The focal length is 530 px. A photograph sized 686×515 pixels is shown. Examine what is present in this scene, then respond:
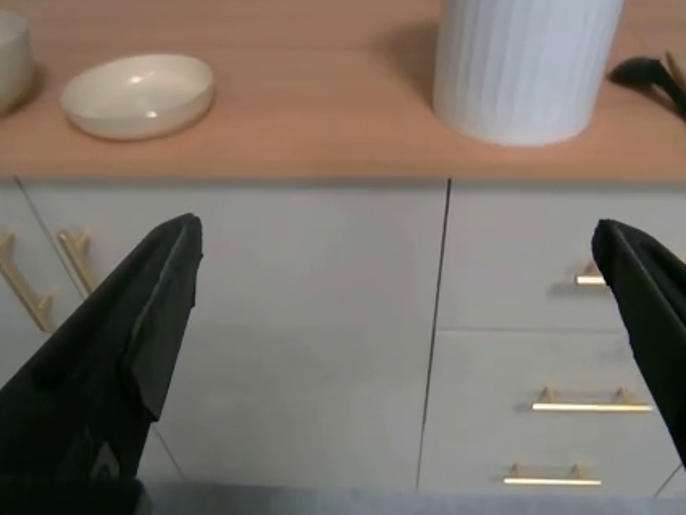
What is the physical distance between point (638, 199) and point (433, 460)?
0.583 meters

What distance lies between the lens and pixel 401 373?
65.8 centimetres

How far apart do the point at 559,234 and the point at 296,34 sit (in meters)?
0.371

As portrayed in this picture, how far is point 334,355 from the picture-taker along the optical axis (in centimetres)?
64.1

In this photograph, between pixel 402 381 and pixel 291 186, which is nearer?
pixel 291 186

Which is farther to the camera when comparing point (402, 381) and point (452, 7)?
point (402, 381)

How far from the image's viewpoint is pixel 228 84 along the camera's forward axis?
0.519 m

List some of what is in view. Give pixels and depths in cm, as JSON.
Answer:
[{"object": "shallow cream dish", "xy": [139, 94], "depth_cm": 50.7}, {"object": "white ribbed utensil holder", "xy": [530, 37], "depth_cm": 35.9}]

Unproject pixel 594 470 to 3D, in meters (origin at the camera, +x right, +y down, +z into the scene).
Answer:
(0.415, 0.351, 0.851)

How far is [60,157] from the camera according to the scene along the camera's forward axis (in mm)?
439

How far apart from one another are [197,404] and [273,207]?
42.5cm

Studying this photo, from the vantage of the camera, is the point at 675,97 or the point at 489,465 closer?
the point at 675,97

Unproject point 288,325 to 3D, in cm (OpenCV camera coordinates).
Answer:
(-6.1, 7.6, 59.9)

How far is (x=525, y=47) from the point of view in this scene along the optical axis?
364 millimetres

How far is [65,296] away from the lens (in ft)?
1.957

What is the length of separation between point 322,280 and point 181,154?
0.186 m

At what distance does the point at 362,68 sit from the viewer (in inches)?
20.92

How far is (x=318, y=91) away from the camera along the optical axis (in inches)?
19.70
